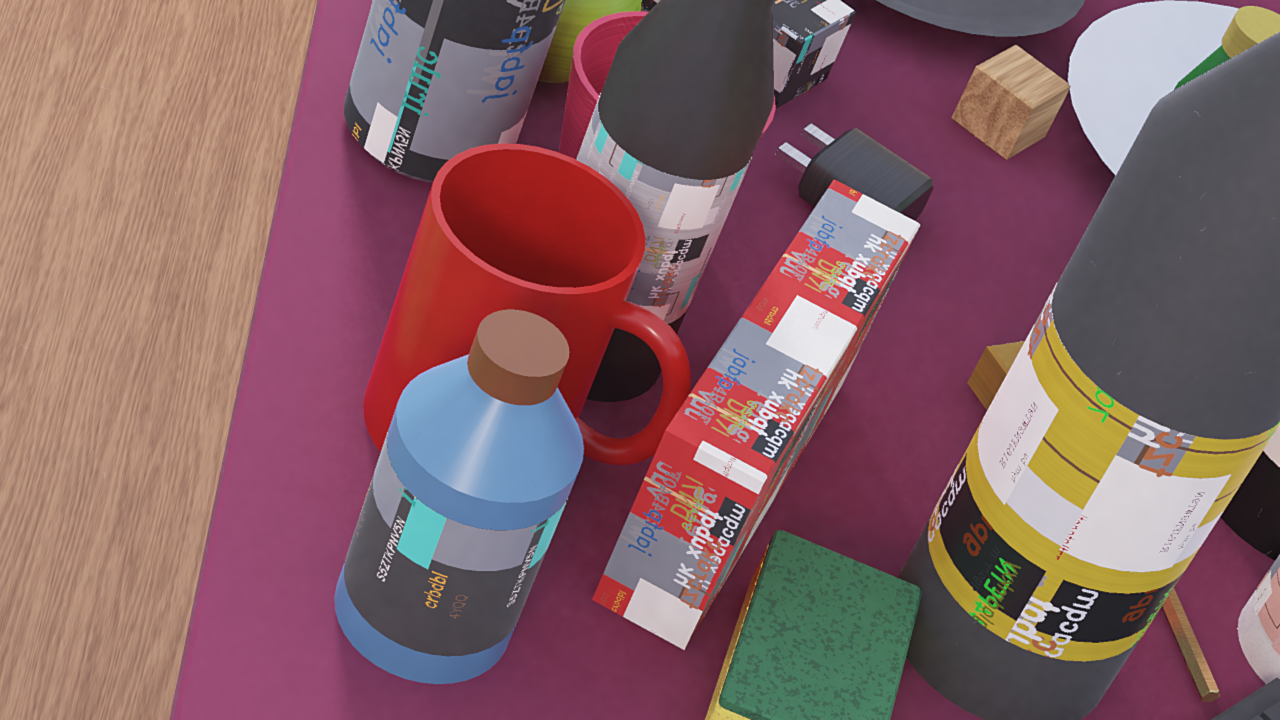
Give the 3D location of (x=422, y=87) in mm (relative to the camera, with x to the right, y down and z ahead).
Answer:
(-86, -108, 1057)

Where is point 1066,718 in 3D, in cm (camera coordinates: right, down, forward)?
(15.6, 13.1, 97.5)

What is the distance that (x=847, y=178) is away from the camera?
1.142 m

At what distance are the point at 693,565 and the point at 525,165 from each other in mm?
158

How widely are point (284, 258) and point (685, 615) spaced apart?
0.732 ft

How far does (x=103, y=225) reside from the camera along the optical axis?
231.2 cm

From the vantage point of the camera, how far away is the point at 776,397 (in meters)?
0.924

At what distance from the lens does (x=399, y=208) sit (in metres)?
1.078

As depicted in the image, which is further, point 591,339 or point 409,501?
point 591,339

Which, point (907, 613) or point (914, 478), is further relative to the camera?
point (914, 478)

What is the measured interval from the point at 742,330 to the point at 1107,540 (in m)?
0.147

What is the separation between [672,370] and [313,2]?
5.795 feet

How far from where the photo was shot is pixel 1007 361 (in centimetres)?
108.5

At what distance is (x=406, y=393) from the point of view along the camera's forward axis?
2.836 feet

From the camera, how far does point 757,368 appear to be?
0.932 m

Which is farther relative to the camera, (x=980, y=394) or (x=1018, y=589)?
(x=980, y=394)

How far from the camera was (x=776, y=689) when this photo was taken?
90.9 centimetres
